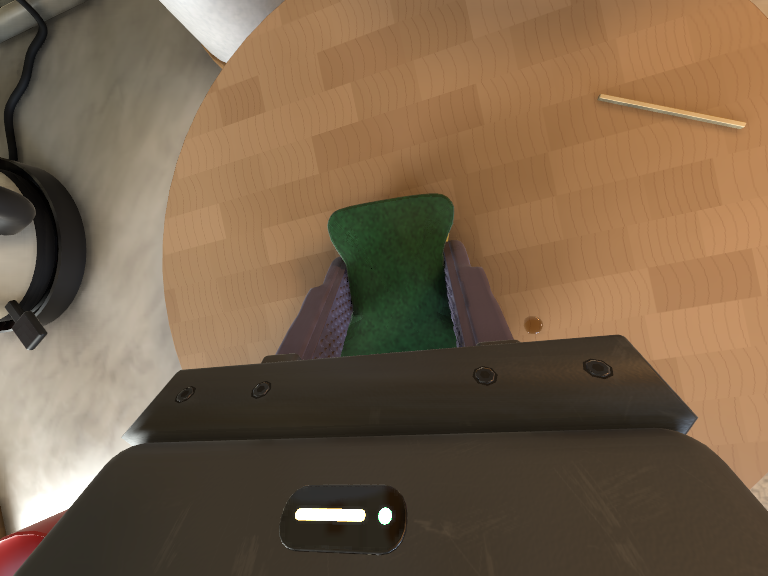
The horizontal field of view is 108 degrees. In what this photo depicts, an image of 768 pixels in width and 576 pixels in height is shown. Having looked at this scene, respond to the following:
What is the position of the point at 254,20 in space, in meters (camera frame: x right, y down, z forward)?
(-0.095, -0.195, 0.205)

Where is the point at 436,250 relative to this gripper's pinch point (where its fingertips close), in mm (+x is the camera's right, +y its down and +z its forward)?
(16, -4, -25)

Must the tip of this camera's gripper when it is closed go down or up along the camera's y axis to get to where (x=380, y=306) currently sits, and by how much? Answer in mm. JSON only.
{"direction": "down", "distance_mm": 21}

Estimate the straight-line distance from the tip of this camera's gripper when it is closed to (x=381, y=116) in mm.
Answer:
86

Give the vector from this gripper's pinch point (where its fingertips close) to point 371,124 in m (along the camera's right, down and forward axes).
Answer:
(-0.015, -0.081, 0.009)

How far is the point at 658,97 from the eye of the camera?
0.447ft

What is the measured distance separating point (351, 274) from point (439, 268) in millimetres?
42

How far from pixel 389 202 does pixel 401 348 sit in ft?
0.22

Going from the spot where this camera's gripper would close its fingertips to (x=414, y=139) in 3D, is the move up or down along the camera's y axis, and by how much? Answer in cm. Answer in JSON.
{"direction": "up", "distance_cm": 7.1}

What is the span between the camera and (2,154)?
12.27 inches

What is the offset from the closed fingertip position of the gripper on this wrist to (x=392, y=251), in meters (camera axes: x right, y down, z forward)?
(-0.004, -0.004, -0.023)

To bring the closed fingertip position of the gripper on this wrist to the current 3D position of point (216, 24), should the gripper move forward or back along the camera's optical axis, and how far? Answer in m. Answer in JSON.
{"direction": "forward", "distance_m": 0.049}

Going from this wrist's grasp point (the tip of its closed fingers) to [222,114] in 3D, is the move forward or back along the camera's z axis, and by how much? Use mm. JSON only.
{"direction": "forward", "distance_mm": 25}

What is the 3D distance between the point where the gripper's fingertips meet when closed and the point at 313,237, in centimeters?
5.6

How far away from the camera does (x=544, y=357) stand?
0.06 meters

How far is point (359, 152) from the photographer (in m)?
0.16

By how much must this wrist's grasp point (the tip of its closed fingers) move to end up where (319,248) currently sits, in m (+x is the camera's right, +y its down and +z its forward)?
(-0.046, -0.011, 0.017)

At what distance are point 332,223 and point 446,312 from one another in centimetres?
6.9

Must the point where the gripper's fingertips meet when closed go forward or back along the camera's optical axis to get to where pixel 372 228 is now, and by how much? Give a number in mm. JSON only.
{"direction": "back", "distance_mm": 21}

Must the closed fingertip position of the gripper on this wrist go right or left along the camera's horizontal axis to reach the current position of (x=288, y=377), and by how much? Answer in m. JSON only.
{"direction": "left", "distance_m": 0.031}
